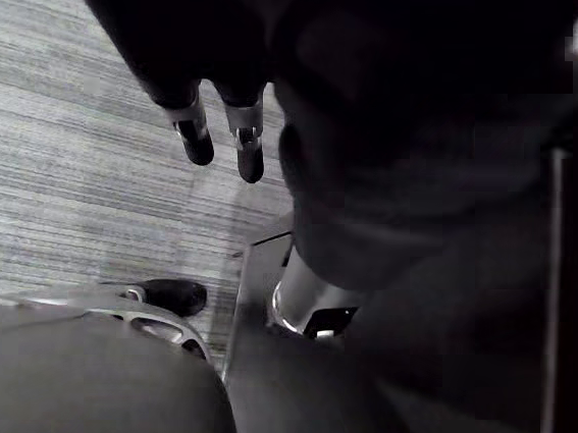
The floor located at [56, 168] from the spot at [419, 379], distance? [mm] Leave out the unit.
624
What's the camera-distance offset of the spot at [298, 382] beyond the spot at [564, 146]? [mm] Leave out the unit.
98
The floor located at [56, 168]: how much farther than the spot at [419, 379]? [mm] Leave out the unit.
423
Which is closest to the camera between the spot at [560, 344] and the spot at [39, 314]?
spot at [560, 344]
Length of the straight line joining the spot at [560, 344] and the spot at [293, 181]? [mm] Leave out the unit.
70
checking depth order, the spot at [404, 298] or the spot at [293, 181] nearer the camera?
spot at [293, 181]
